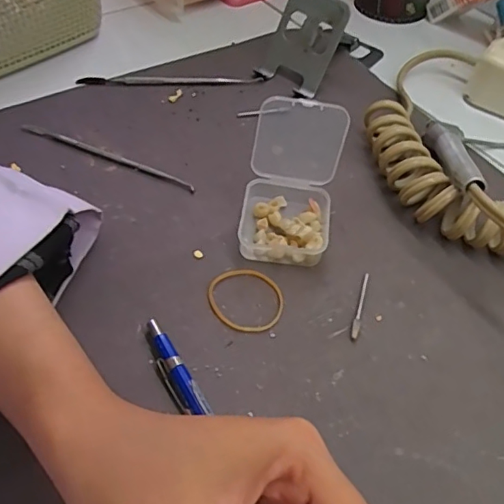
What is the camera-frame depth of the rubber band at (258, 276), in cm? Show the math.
Opposite edges: (207, 299), (284, 299)
True span across the line of sight ≈ 4.5 cm
Span in pixels = 284 - 207 = 77 px
Focal length ≈ 510 px
Distance from the camera = focal length · true span / span in pixels = 510 · 4.5 / 77 = 29.8 cm
